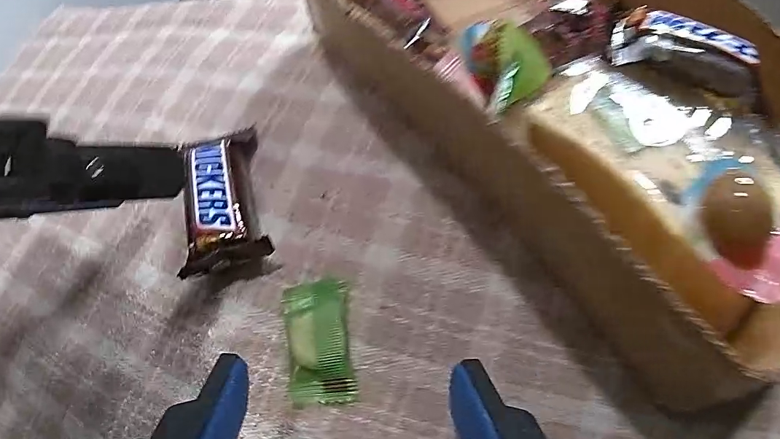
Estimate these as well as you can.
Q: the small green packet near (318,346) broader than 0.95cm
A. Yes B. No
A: A
